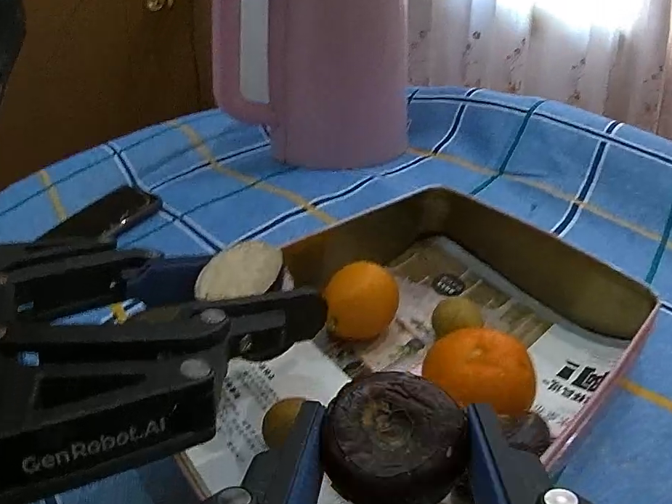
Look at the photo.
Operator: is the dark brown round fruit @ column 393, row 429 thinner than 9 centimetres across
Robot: yes
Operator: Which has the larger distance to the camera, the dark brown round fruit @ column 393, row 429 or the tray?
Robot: The tray sits farther back.
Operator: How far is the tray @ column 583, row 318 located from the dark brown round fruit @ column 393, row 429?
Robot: That's roughly 15.5 centimetres.
